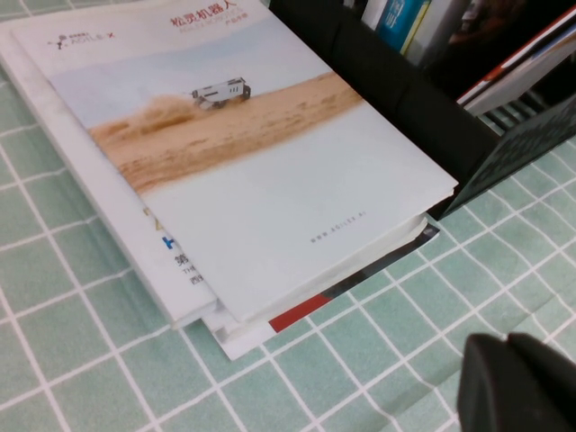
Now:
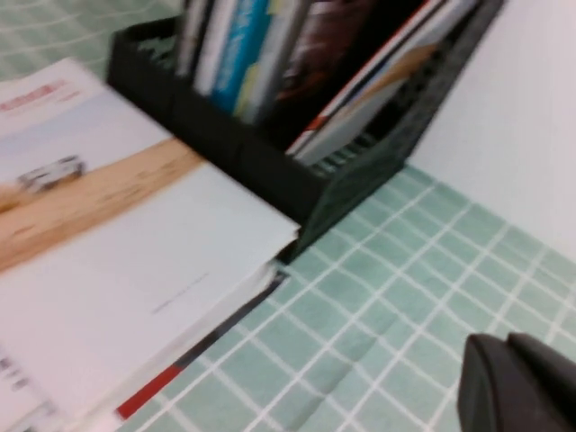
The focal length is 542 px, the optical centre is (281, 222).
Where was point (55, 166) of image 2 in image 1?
[223, 87]
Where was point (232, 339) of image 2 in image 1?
[377, 283]
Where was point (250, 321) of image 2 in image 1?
[397, 269]
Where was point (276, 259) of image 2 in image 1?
[429, 212]
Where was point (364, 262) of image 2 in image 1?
[519, 230]
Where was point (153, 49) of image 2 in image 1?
out of view
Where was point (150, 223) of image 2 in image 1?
[311, 154]
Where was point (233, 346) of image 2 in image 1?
[378, 290]
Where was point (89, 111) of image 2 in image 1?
[258, 37]
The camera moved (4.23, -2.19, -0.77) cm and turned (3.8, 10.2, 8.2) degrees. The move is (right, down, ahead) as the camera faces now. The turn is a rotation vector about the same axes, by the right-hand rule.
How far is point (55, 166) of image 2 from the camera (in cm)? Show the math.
Same point in image 1: (223, 87)
Lens distortion: small
Without the rotation = (223, 87) rotated by (-3.8, -10.2, -8.2) degrees = (107, 137)
Parallax in x = 107 - 55 = 52 px
Pixels from centre = 107 - 281 = -174 px
Depth = (focal length × move right - pixels from centre × move ahead) / parallax = (542 × 4.23 - (-174) × (-0.77)) / 52 = (2292.66 - 133.98) / 52 = 2158.68 / 52 = 41.5 cm
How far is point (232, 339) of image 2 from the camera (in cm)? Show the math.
Same point in image 1: (377, 283)
Lens distortion: small
Without the rotation = (377, 283) rotated by (-3.8, -10.2, -8.2) degrees = (290, 311)
Parallax in x = 290 - 232 = 58 px
Pixels from centre = 290 - 281 = 9 px
Depth = (focal length × move right - pixels from centre × move ahead) / parallax = (542 × 4.23 - 9 × (-0.77)) / 58 = (2292.66 - (-6.93)) / 58 = 2299.59 / 58 = 39.6 cm
